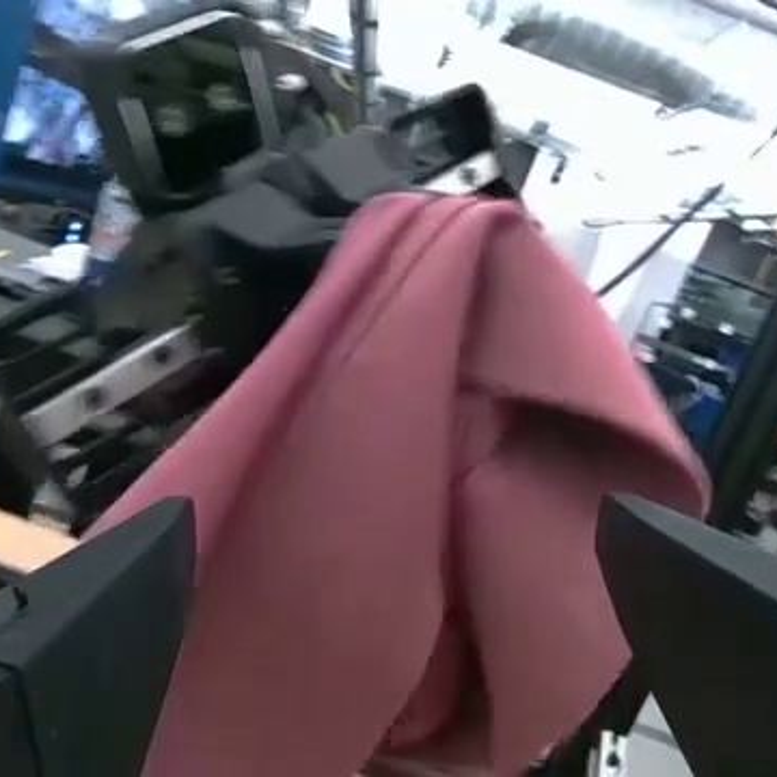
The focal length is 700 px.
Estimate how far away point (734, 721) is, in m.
0.076
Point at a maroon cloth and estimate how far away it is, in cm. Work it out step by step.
Pixel: (411, 452)
Edges: (222, 399), (593, 706)
Apparent span = √((593 − 222)² + (706 − 399)²) = 482 px
Actual span ≈ 9.1 cm
Depth = focal length × actual span / apparent span = 700 × 9.1 / 482 = 13.2 cm
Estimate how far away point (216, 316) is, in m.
0.180
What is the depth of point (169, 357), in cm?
17.8
